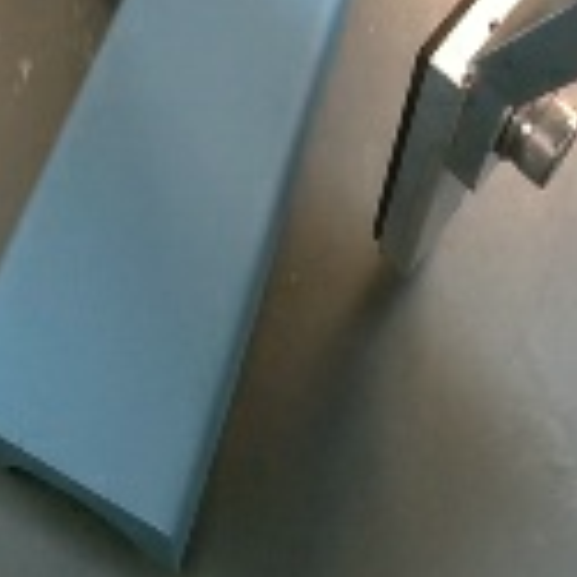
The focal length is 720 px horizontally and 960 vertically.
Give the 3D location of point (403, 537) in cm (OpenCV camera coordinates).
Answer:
(1.8, 3.0, 12.5)

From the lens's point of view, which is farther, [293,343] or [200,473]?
[293,343]

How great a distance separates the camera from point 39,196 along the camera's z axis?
112 mm

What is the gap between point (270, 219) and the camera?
0.380ft

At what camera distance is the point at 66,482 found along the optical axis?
10.1cm

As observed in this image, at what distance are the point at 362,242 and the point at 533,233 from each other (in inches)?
1.32

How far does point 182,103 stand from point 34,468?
0.050 meters

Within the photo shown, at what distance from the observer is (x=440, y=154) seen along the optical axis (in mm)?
120

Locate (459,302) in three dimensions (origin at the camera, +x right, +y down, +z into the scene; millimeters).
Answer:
(31, 2, 140)

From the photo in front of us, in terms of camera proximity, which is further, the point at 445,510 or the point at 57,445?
the point at 445,510

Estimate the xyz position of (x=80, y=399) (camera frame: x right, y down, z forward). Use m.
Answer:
(-0.030, 0.012, 0.103)

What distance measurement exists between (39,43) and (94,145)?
0.046 m

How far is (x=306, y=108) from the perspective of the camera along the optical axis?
0.125m

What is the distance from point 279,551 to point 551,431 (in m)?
0.050

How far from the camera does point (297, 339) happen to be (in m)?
0.134

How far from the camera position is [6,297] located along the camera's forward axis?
106 mm

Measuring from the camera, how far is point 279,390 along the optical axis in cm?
13.1

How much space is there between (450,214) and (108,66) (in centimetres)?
6.7

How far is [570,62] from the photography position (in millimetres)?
98

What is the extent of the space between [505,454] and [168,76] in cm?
7.6
